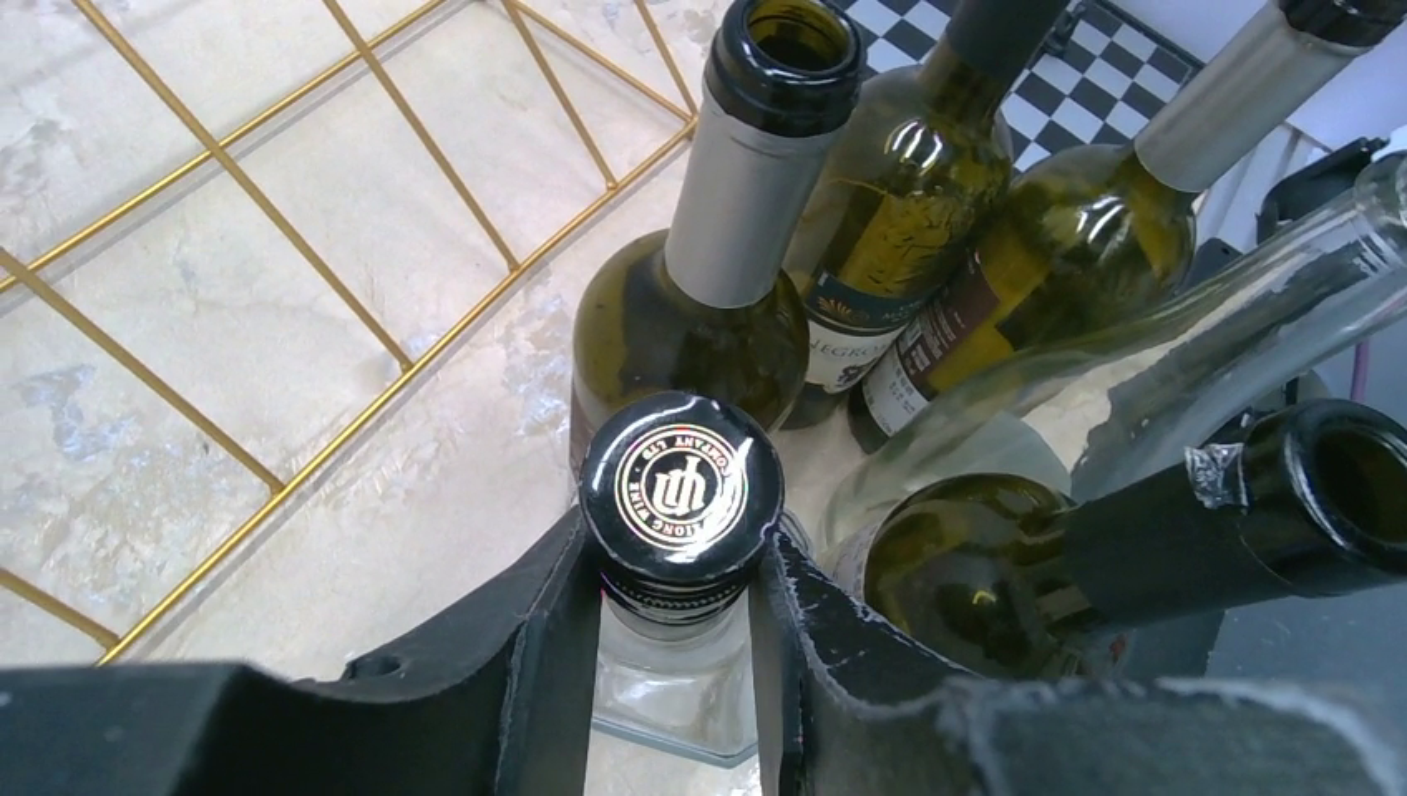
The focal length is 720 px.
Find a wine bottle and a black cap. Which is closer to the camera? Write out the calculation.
Wine bottle: at (691, 315), depth ≈ 18.3 cm
Black cap: at (681, 468), depth ≈ 11.8 cm
Comparison: 11.8 < 18.3
Closer to the camera: black cap
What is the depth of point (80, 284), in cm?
37.4
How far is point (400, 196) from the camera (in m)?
0.435
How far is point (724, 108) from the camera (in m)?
0.128
